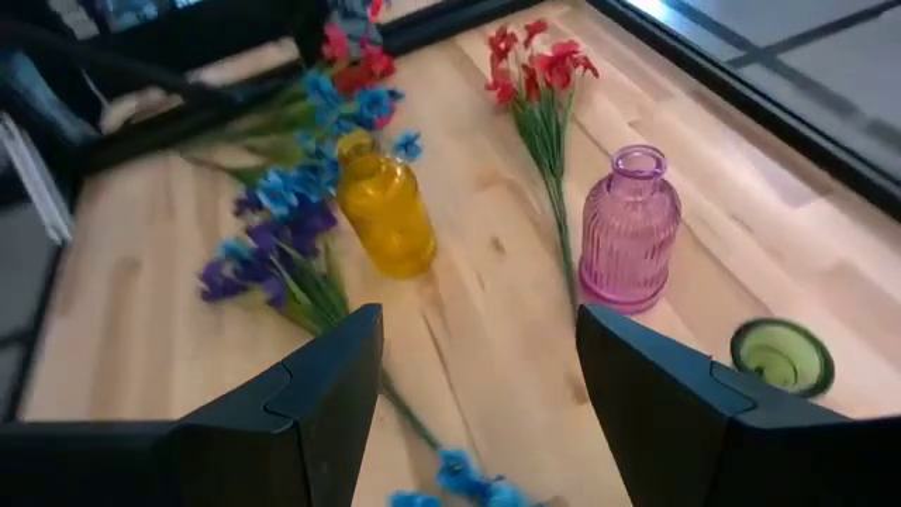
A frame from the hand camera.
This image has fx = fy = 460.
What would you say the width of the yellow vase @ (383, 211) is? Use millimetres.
It's about 59 millimetres across.
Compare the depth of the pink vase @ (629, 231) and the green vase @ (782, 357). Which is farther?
The pink vase is the farther one.
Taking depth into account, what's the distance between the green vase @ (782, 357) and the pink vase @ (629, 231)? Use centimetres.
Straight line: 11.6 centimetres.
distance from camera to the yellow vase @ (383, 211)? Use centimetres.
34.7 centimetres from the camera.
